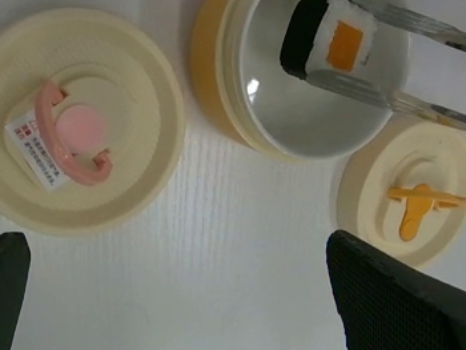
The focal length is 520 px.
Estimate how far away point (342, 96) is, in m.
0.309
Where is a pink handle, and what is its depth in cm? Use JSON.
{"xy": [51, 96], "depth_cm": 24.6}
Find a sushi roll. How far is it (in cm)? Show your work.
Position in the image: (329, 31)
Edges: (288, 28), (369, 51)
Size in pixels = sqrt((369 - 288)^2 + (51 - 28)^2) = 84 px
Physical size: about 4.4 cm
Depth = focal length * physical size / size in pixels = 520 * 4.4 / 84 = 27.2 cm
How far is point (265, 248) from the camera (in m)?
0.344
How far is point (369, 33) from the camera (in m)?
0.265
